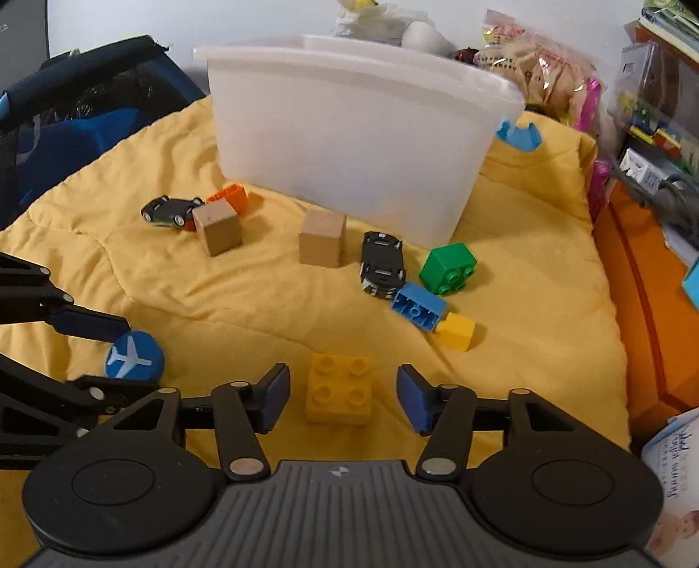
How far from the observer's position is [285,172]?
10.90 inches

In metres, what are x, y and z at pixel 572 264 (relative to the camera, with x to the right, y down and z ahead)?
(0.223, -0.022, 0.272)

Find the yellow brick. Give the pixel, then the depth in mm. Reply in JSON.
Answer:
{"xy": [339, 388], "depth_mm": 160}

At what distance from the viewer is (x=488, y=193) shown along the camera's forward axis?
0.346 metres

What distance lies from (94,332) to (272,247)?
145mm

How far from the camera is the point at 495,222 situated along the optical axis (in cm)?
30.6

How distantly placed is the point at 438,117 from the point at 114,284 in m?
0.259

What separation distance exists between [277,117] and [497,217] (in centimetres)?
23.4

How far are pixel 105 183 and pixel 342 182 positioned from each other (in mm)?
271

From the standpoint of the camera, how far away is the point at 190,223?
0.794ft

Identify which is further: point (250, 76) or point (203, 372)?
point (250, 76)

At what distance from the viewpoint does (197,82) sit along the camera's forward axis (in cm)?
87.9

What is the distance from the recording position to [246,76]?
21.7 centimetres

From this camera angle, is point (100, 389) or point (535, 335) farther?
point (535, 335)

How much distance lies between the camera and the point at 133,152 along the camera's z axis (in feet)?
1.047

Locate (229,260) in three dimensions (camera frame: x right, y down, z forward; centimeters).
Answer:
(-9.0, -1.8, 23.3)

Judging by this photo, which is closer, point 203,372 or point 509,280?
point 203,372

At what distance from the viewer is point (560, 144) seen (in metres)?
0.293
